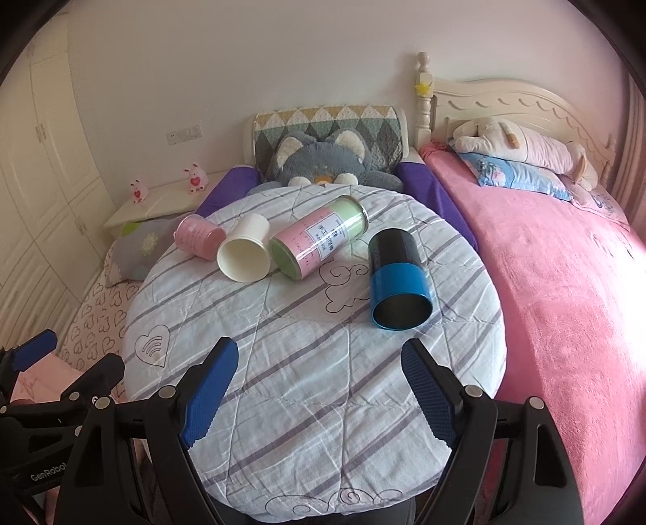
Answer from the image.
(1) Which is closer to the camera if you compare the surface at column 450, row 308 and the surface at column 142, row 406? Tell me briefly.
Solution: It's the surface at column 142, row 406.
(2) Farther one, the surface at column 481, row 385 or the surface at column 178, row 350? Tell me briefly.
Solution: The surface at column 178, row 350 is further.
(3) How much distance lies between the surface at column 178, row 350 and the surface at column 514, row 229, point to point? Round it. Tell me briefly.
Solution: It's about 88 centimetres.
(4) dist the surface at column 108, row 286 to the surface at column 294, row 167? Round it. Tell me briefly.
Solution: Around 117 centimetres, point to point.
